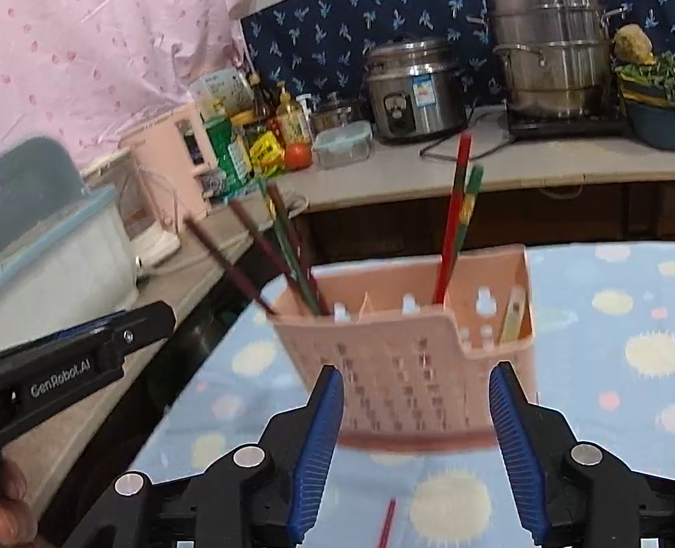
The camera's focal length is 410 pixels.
What's the camera depth reading for the pink perforated utensil holder located at column 413, row 352?
A. 20.3 inches
B. 10.5 inches
C. 39.2 inches
D. 75.7 inches
B
Can you tell how far the spot at column 485, row 423 is from the camera?
A. 11.5 inches
B. 16.5 inches
C. 23.6 inches
D. 8.0 inches
A
From where the camera stands, is the spot at column 471, row 479 or the spot at column 564, row 4 closer?
A. the spot at column 564, row 4
B. the spot at column 471, row 479
B
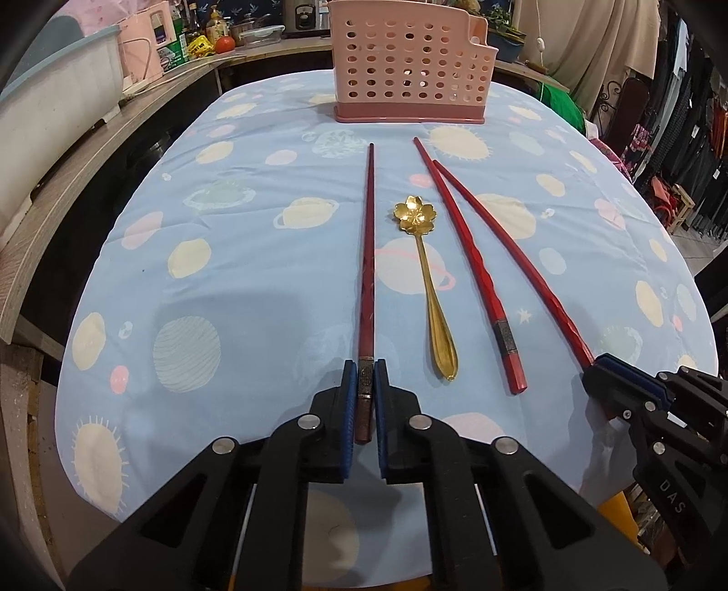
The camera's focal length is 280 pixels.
What's the camera depth reading for the planet-print tablecloth located at column 227, row 291?
A. 16.7 inches
B. 10.0 inches
C. 6.0 inches
D. 3.6 inches
C
Can you tell how far the spot at column 351, row 331 is from the camera?
A. 10.9 inches
B. 21.5 inches
C. 5.5 inches
C
From where the camera stands, is the spot at column 318, row 277 or the spot at column 439, row 376 closer?
A. the spot at column 318, row 277
B. the spot at column 439, row 376
B
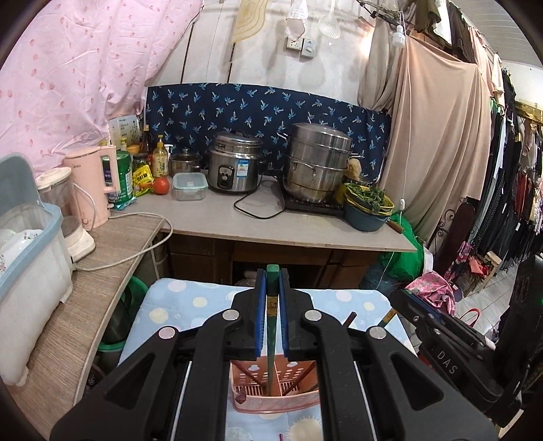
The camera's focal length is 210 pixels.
What's the camera depth reading for the stacked steel steamer located at column 319, row 163?
A. 47.8 inches
B. 72.6 inches
C. 31.5 inches
C
Can you tell how far the rice cooker located at column 234, row 163 is from the camera?
A. 17.1 inches
B. 8.8 inches
C. 33.6 inches
C
From where the camera stands, is the light blue dotted cloth located at column 190, row 302 or the spot at column 329, row 69 closer?
A. the spot at column 329, row 69
B. the light blue dotted cloth located at column 190, row 302
B
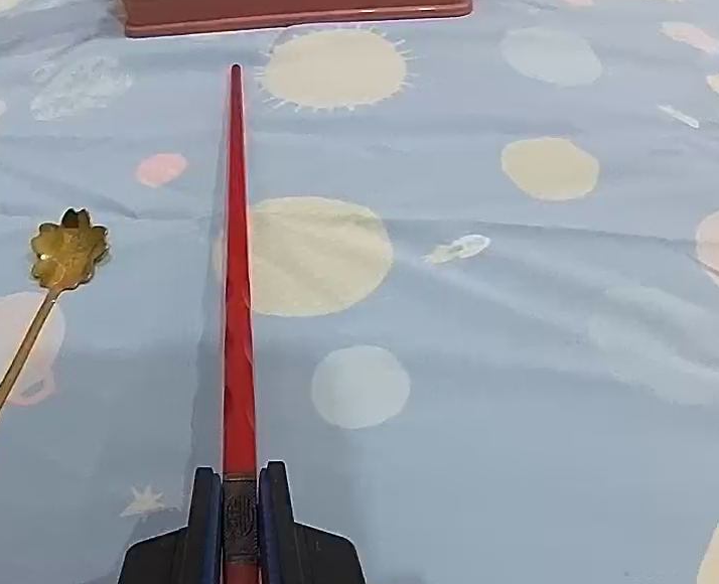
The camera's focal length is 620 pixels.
What's the camera depth reading for the spot at column 126, row 440?
A. 5.7 inches
B. 11.1 inches
A
Can you tell how far the spot at column 391, row 313 is from the camera?
A. 6.7 inches
B. 10.6 inches
C. 16.6 inches
D. 26.2 inches
A
From where the camera stands, is the spot at column 151, row 112 or the spot at column 506, row 235 closer?
A. the spot at column 151, row 112
B. the spot at column 506, row 235
B
